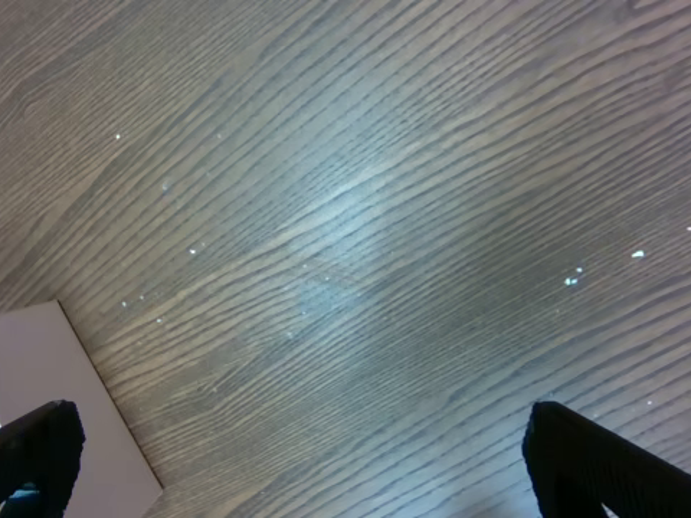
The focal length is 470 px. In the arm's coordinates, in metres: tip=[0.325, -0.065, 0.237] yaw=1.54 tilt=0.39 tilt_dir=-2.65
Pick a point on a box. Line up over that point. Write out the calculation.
Box: at (7, 359)
Going straight down, the gripper lands at: (368, 274)
Offset right in the image ≈ -0.243 m
Offset up in the image ≈ -0.059 m
Image right, in the arm's axes = (cos(yaw), sin(yaw)) = (cos(1.54), sin(1.54)) = (0.031, 1.000)
Image up, in the arm's axes = (-sin(yaw), cos(yaw)) = (-1.000, 0.031)
Move = offset right × image right + offset up × image up = -0.243 × (0.031, 1.000) + (-0.059) × (-1.000, 0.031) = (0.051, -0.245) m
New position = tip + move = (0.325, -0.065) + (0.051, -0.245) = (0.376, -0.310) m
Length of the move = √(0.051² + (-0.245)²) = 0.250 m
Lined up before moving (within 0.02 m)? 0.250 ≥ 0.02, so no
